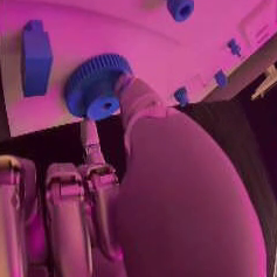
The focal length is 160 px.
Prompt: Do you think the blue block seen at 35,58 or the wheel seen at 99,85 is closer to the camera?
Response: It looks like the blue block is nearer.

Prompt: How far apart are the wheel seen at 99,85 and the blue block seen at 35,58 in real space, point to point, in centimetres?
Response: 6.0 centimetres

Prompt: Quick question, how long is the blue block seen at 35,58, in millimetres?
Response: It measures roughly 31 millimetres.

